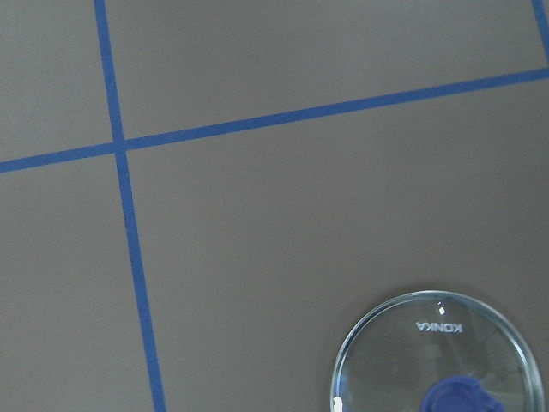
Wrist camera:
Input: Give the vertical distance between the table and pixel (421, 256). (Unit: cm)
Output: 0.0 cm
